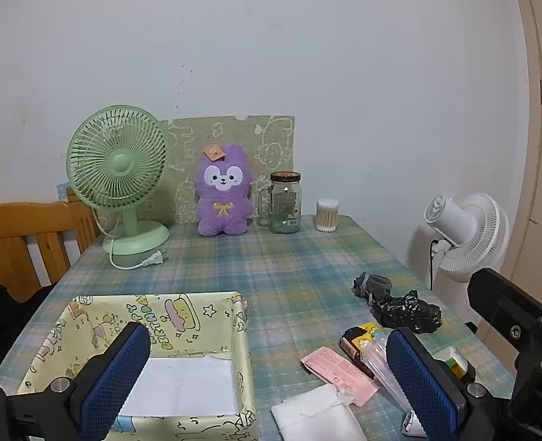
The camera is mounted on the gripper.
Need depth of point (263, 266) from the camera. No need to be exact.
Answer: Point (263, 266) sits about 54 cm away.
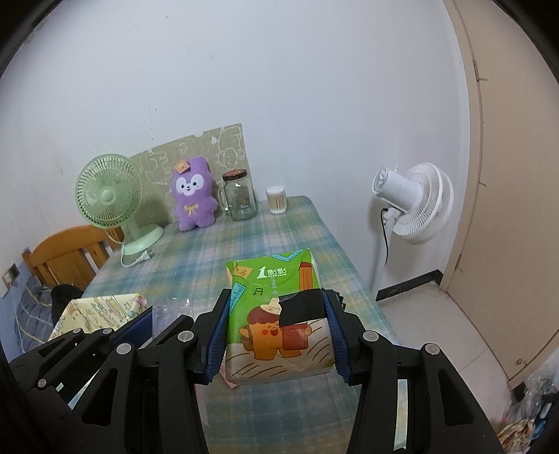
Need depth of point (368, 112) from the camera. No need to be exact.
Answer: Point (368, 112) sits about 61 cm away.
